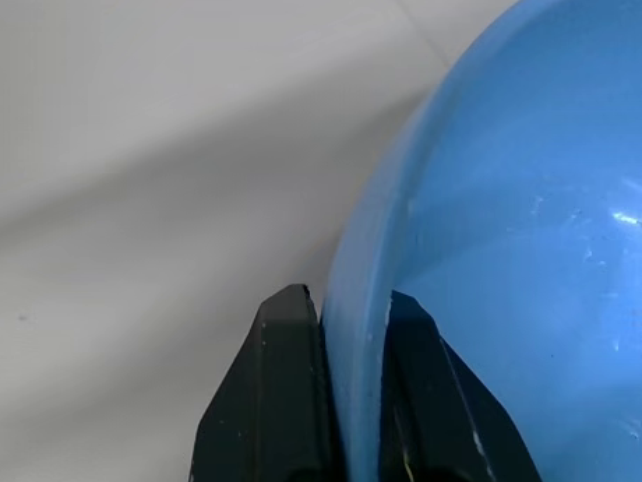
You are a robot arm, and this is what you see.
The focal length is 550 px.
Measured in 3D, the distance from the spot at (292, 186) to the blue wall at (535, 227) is 60 mm.
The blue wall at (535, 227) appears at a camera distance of 133 mm.
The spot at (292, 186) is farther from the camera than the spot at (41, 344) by 33 mm.
